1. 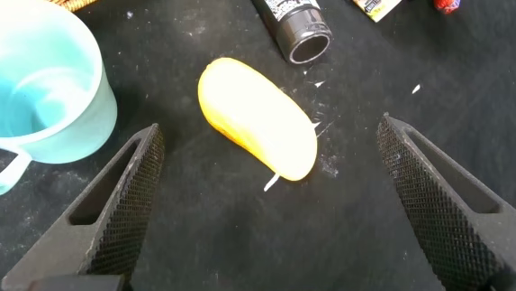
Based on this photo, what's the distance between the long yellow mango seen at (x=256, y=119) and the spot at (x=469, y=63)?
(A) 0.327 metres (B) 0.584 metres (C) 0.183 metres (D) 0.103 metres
(A) 0.327 metres

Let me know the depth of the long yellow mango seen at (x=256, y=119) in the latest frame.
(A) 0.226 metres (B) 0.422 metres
(A) 0.226 metres

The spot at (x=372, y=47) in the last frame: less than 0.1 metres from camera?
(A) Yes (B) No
(B) No

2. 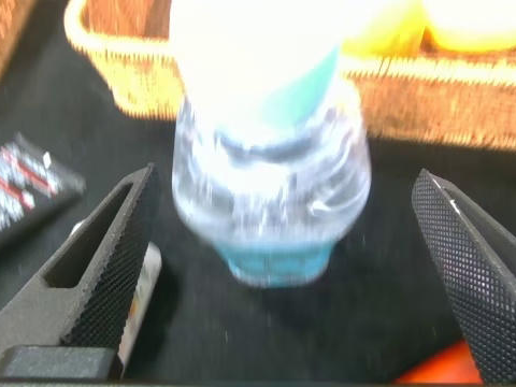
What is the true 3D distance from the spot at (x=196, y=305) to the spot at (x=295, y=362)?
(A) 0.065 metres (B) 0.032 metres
(A) 0.065 metres

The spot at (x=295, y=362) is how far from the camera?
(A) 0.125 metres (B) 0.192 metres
(B) 0.192 metres

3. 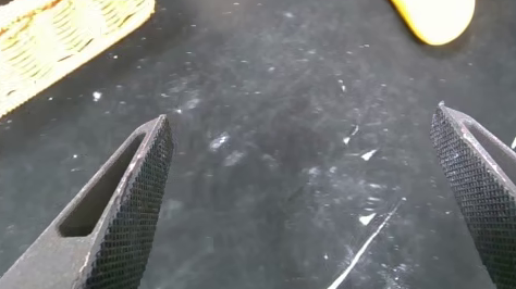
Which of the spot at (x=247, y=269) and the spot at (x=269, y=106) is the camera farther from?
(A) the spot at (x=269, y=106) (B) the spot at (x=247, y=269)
(A) the spot at (x=269, y=106)

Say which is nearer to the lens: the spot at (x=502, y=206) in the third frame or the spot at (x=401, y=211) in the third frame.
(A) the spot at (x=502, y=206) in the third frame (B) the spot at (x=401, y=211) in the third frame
(A) the spot at (x=502, y=206) in the third frame

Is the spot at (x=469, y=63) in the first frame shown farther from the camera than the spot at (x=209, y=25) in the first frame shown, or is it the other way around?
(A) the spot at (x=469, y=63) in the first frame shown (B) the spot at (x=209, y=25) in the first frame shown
(A) the spot at (x=469, y=63) in the first frame shown

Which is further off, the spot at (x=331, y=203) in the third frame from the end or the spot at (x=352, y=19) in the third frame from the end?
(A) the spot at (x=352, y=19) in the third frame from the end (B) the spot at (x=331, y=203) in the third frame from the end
(A) the spot at (x=352, y=19) in the third frame from the end

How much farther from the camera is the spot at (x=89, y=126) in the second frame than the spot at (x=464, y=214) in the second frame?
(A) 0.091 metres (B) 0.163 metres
(B) 0.163 metres

